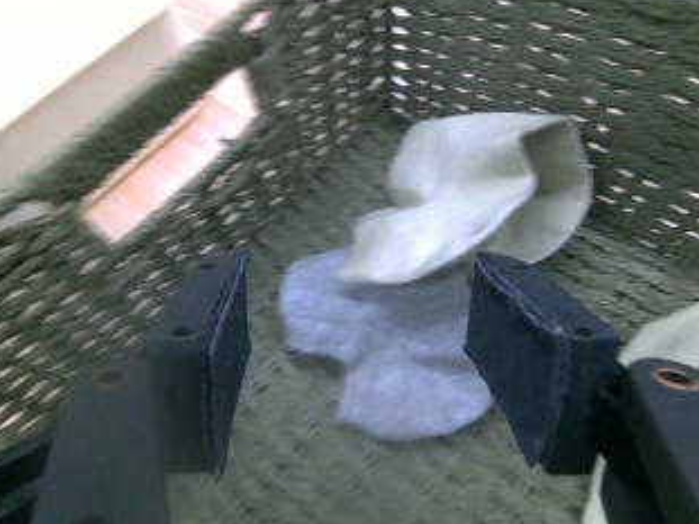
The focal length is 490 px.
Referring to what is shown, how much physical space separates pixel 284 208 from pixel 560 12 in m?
0.148

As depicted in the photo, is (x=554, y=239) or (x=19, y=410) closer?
(x=19, y=410)

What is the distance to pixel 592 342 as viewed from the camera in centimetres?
7.3

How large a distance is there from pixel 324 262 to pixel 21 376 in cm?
12.6

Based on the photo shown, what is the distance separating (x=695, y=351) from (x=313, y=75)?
185 millimetres

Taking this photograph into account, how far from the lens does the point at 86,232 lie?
0.528 ft

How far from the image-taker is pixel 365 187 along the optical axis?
0.858 ft

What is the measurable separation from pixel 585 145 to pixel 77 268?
21.5 cm

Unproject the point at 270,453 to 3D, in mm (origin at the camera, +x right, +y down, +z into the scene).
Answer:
(-33, 79, 201)

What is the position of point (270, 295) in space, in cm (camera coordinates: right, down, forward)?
(-3.8, 1.6, 23.5)

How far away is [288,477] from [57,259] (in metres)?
0.121

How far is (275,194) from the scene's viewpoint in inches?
9.56

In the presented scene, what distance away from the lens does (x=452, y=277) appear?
199 millimetres

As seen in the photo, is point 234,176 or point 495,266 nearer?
point 495,266

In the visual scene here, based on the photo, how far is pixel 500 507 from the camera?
186 mm

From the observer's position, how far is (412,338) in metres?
0.201

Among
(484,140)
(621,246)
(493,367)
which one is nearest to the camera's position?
(493,367)

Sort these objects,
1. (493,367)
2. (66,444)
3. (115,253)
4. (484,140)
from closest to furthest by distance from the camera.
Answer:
(66,444) < (493,367) < (115,253) < (484,140)

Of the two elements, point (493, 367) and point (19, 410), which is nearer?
point (493, 367)

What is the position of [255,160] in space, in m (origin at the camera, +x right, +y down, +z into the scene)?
(-0.042, -0.045, 0.214)

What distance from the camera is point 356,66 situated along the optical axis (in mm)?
239

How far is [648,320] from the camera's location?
0.706ft

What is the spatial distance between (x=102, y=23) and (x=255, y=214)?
0.705 ft
